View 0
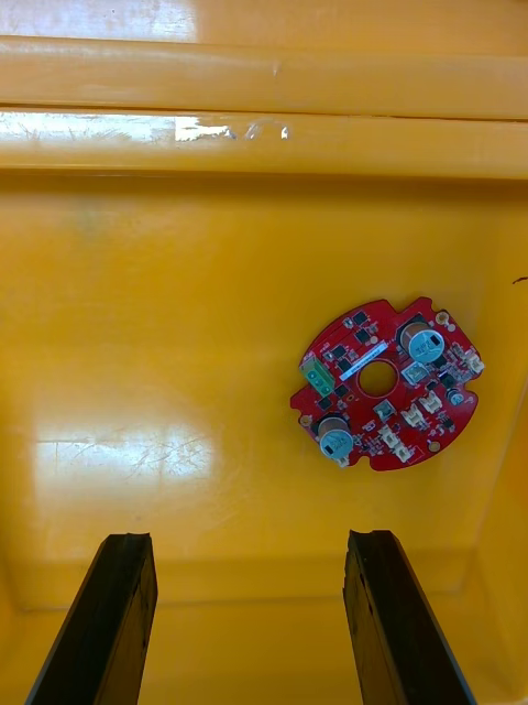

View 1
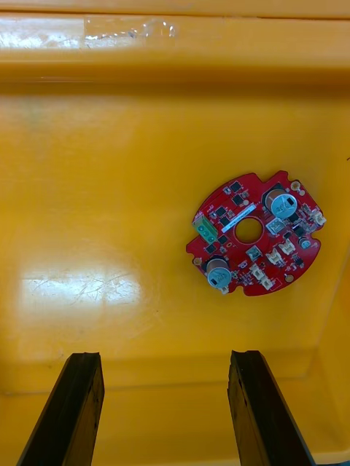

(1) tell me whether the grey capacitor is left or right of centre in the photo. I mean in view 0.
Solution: right
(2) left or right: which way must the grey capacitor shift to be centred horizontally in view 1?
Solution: left
